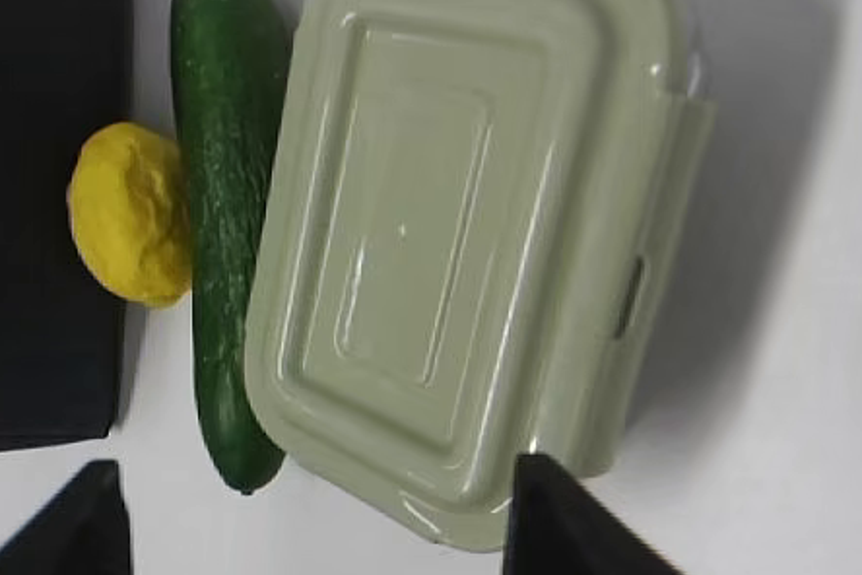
Euclidean distance to the gripper's fingertips: which is larger, that of the pale sage-green lid at [494, 135] or that of the lemon at [127, 191]? Name the object.
the lemon
Is the cucumber at [230, 35] found to the left or right of the pale sage-green lid at [494, 135] in this wrist-cam image?
left
As seen in the frame, should the lemon at [127, 191] be carried up or down to reach the cucumber at [230, 35]?
up
